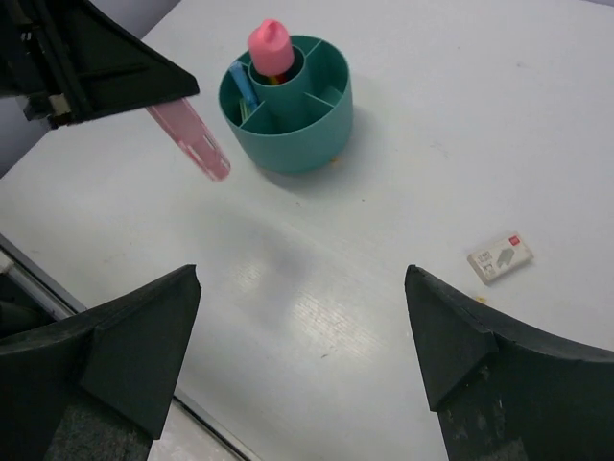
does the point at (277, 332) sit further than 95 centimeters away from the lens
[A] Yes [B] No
[B]
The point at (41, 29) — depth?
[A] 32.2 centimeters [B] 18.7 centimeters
[B]
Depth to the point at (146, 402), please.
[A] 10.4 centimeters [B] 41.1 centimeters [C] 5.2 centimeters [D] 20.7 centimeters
[A]
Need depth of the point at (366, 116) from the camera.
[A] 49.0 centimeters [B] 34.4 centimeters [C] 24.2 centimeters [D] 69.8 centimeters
[A]
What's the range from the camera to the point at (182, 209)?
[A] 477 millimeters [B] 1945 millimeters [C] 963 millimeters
[A]
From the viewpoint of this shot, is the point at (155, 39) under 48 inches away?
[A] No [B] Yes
[B]
